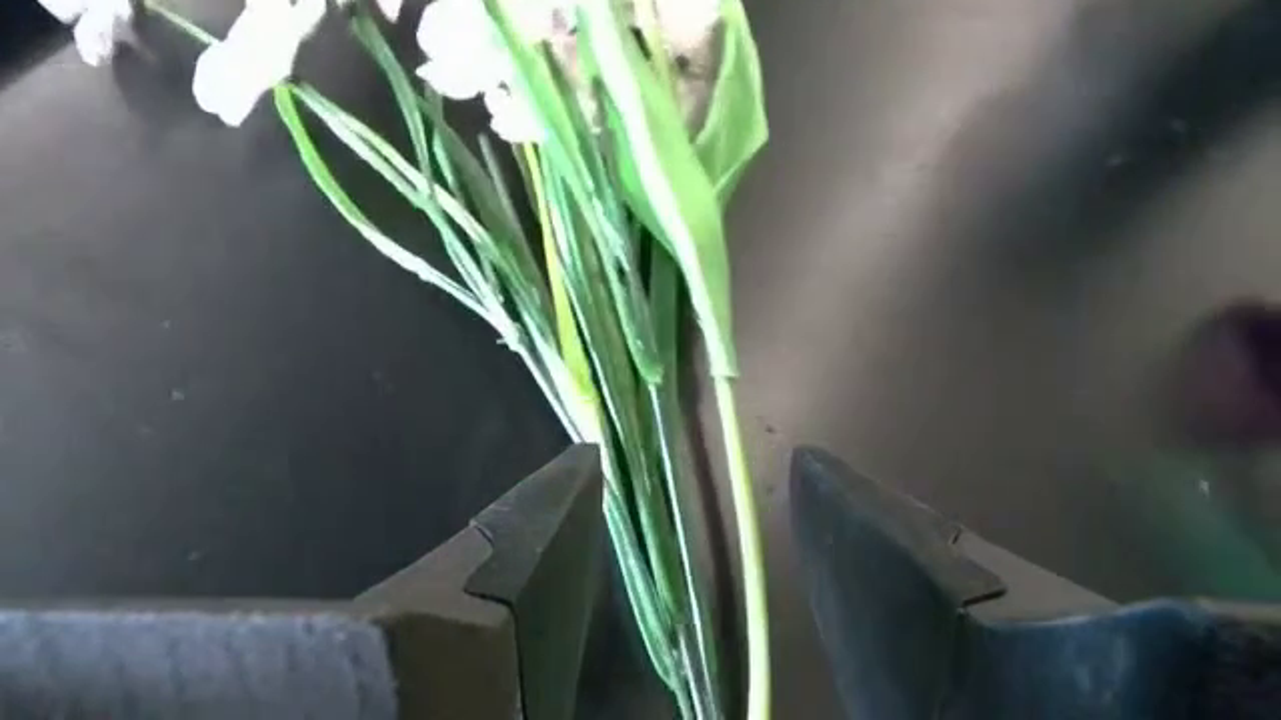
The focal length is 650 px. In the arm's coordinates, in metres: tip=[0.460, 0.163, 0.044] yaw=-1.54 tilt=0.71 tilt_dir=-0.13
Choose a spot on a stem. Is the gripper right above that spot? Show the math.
Stem: pixel (735, 463)
Spot straight below the gripper: (670, 506)
Offset right in the picture ≈ 0.015 m
Offset up in the picture ≈ 0.010 m
Picture right, in the arm's axes = (cos(yaw), sin(yaw)) = (cos(-1.54), sin(-1.54)) = (0.031, -1.000)
Picture up, in the arm's axes = (-sin(yaw), cos(yaw)) = (1.000, 0.031)
Move = offset right * picture right + offset up * picture up = 0.015 * (0.031, -1.000) + 0.010 * (1.000, 0.031) = (0.010, -0.015) m
Goal = tip + move = (0.460, 0.163) + (0.010, -0.015) = (0.470, 0.148) m
Length of the move = sqrt(0.010^2 + (-0.015)^2) = 0.018 m
Lined up (within 0.02 m)? 0.018 < 0.02, so yes
